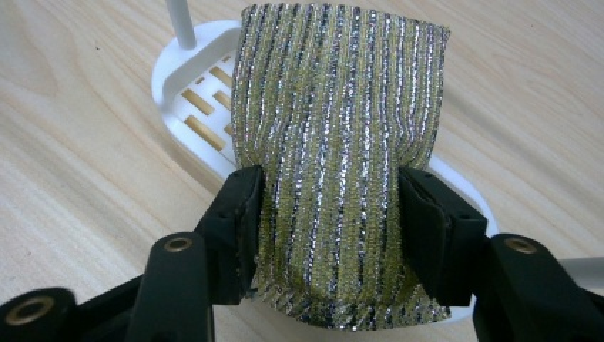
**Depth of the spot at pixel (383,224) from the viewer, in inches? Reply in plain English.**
The camera sees the spot at pixel (383,224) at a depth of 3.5 inches.

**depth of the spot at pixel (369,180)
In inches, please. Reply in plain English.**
The spot at pixel (369,180) appears at a camera distance of 3.5 inches.

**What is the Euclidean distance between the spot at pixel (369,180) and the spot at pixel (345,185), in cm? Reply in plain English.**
Going straight from the spot at pixel (369,180) to the spot at pixel (345,185) covers 0.7 centimeters.

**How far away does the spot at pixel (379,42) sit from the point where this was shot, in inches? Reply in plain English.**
In camera coordinates, the spot at pixel (379,42) has a depth of 4.0 inches.

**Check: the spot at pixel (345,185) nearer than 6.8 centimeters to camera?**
no

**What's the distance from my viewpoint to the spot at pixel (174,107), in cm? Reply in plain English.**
In this image, the depth of the spot at pixel (174,107) is roughly 13.7 centimeters.

